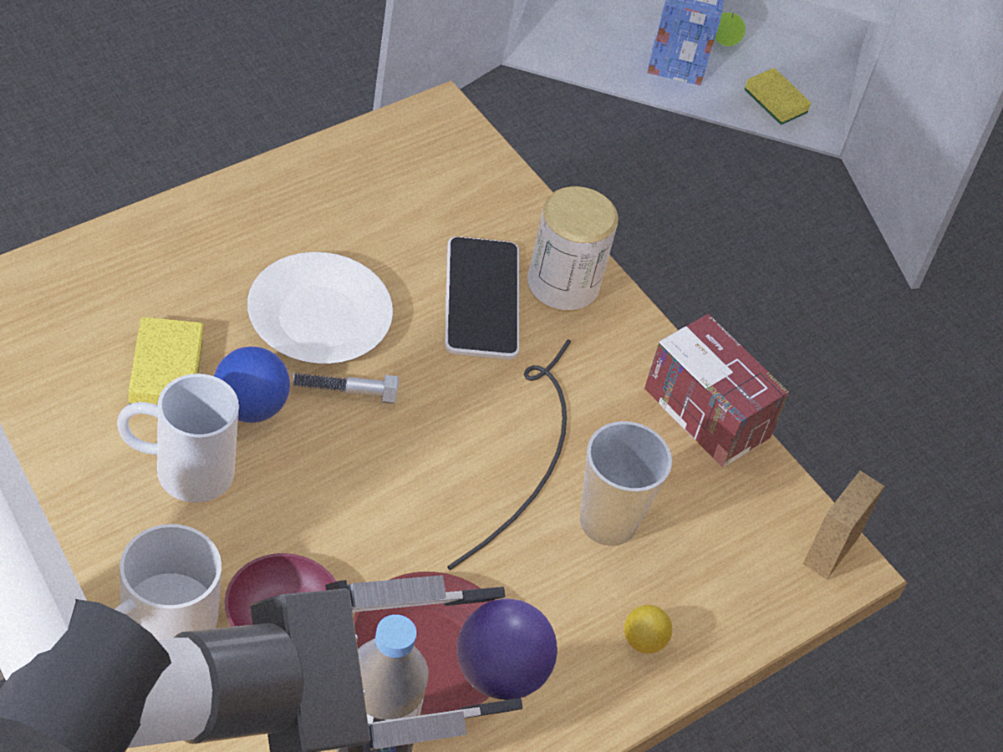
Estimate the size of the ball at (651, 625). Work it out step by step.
Physical span ~ 4.2 cm
Edge pixels: (631, 646), (664, 612)
Span in the image = sqrt((664 - 631)**2 + (646 - 612)**2) = 47 px
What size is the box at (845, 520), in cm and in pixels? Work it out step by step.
Physical span ~ 10.2 cm
Edge pixels: (814, 570), (872, 478)
Span in the image = sqrt((872 - 814)**2 + (570 - 478)**2) = 109 px
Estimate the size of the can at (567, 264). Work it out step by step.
Physical span ~ 12.6 cm
Edge pixels: (556, 309), (587, 188)
Span in the image = sqrt((587 - 556)**2 + (309 - 188)**2) = 125 px
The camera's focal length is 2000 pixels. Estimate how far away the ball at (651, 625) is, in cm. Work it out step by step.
Distance from the camera = focal length * physical span / span in the image = 2000 * 4.2 / 47 = 178.7 cm
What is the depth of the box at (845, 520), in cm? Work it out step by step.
Distance from the camera = focal length * physical span / span in the image = 2000 * 10.2 / 109 = 187.2 cm
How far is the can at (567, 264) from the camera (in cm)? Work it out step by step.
Distance from the camera = focal length * physical span / span in the image = 2000 * 12.6 / 125 = 201.6 cm
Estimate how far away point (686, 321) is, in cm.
310.8
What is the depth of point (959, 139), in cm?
300.6
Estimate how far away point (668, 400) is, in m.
1.94
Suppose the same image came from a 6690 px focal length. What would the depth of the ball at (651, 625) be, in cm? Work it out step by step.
Distance from the camera = focal length * physical span / span in the image = 6690 * 4.2 / 47 = 597.8 cm
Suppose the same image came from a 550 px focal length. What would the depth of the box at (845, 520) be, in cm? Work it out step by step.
Distance from the camera = focal length * physical span / span in the image = 550 * 10.2 / 109 = 51.5 cm
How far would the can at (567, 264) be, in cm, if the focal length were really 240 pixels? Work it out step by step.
Distance from the camera = focal length * physical span / span in the image = 240 * 12.6 / 125 = 24.2 cm
